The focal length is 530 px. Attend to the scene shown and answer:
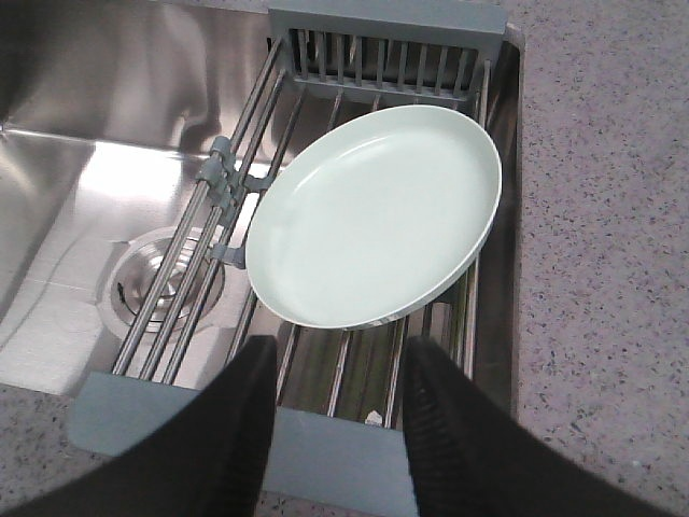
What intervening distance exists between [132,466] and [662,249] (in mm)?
297

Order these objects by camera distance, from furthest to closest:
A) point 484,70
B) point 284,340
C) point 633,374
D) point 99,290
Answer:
point 99,290 > point 484,70 > point 284,340 > point 633,374

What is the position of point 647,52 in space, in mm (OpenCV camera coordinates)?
(220, -137, 388)

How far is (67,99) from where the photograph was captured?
1.888ft

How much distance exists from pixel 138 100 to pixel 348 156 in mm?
279

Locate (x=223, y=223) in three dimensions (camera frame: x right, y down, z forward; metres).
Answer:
(-0.085, -0.013, 0.381)

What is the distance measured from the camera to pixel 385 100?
0.47 meters

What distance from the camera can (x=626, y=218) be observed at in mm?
301

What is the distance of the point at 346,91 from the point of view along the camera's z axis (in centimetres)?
47.0

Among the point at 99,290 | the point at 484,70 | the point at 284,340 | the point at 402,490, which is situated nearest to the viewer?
the point at 402,490

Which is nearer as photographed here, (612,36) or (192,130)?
(612,36)

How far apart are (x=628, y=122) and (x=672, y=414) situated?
0.19 meters

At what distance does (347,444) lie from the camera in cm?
23.2

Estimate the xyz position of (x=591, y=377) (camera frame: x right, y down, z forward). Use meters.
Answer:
(0.115, 0.063, 0.248)

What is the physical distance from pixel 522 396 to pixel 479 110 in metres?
0.23

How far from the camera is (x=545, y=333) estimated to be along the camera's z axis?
26.0 cm

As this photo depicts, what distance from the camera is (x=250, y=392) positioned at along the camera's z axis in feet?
0.32

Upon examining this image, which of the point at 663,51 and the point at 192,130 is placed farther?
the point at 192,130

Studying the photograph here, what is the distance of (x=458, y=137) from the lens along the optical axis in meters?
0.35

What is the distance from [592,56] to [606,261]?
18.2cm

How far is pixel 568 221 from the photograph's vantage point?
0.988ft

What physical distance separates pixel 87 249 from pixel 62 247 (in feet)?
0.08
